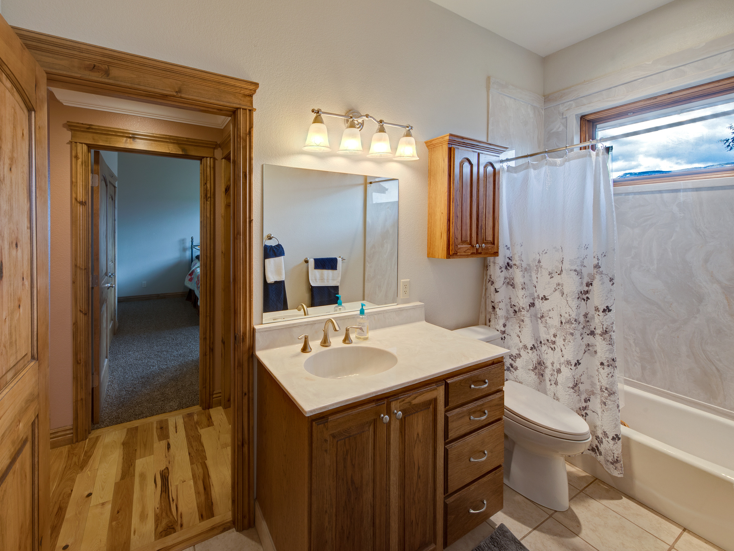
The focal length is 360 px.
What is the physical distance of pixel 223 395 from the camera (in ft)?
9.32

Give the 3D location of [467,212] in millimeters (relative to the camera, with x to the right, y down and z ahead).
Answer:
(630, -391, 2216)

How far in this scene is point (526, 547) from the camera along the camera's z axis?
5.32ft

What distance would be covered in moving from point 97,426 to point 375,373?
2191mm

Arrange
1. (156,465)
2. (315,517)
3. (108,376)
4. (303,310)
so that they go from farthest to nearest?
(108,376) > (156,465) > (303,310) > (315,517)

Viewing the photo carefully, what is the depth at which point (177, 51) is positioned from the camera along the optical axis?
1479 millimetres

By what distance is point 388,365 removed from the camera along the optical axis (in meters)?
1.65

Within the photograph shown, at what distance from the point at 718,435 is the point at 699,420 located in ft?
0.33

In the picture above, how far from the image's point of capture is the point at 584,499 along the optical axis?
193 centimetres

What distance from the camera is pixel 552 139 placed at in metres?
2.79

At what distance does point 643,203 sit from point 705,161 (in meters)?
0.36

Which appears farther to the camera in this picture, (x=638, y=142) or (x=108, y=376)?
(x=108, y=376)

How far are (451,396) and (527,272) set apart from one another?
1.25 m

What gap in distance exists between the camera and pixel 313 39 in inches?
69.9

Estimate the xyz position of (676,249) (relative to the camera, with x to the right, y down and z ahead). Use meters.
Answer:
(1.90, -0.16, 2.15)

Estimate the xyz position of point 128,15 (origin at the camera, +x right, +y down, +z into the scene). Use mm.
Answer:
(-916, -999, 1387)

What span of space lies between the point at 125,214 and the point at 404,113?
6.03 meters

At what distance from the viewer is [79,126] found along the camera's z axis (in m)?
2.20

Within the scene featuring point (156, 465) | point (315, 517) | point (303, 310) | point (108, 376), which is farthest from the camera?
point (108, 376)

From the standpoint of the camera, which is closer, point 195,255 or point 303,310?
point 303,310

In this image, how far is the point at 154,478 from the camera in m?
2.06

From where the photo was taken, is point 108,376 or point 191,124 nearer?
point 191,124

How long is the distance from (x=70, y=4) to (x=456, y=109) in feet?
6.45
